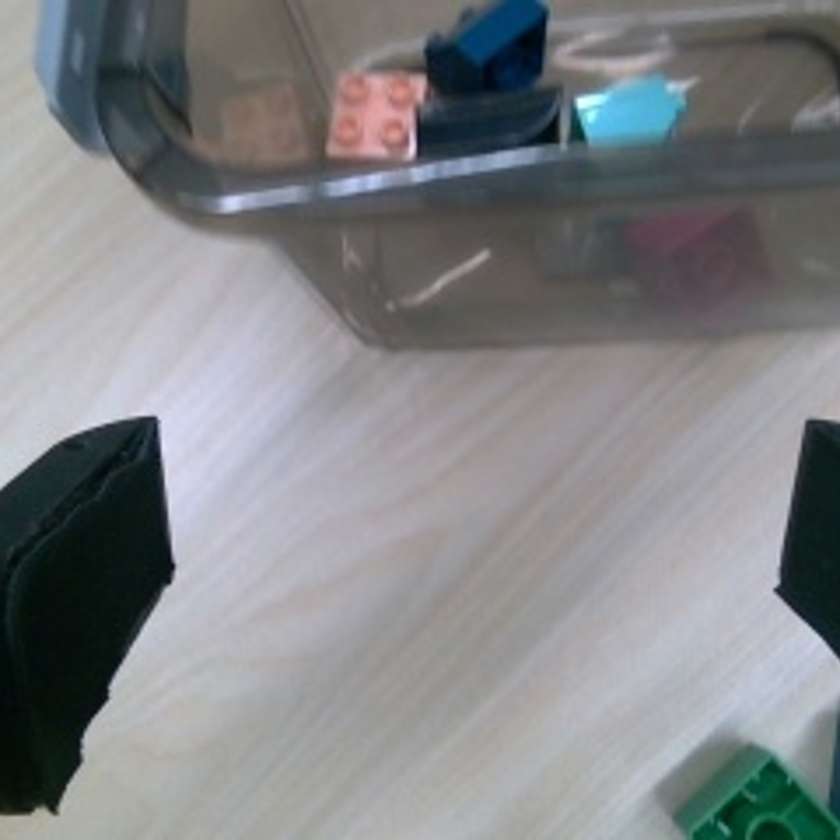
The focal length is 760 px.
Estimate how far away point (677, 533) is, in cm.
23.7
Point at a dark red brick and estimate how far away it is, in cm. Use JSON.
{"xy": [698, 253], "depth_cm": 18.2}
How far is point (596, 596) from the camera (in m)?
0.235
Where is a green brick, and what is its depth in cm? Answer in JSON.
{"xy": [761, 803], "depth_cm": 19.7}
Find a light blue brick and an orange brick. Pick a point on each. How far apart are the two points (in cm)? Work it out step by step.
Light blue brick: at (628, 113), depth ≈ 23.6 cm
Orange brick: at (376, 117), depth ≈ 26.0 cm
Gap in the image plane ≈ 8.0 cm
Depth gap = 26.0 − 23.6 = 2.4 cm
Distance = √(gap in the image plane² + depth gap²) = √(8.0² + 2.4²) = 8.4 cm
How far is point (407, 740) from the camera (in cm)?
23.1
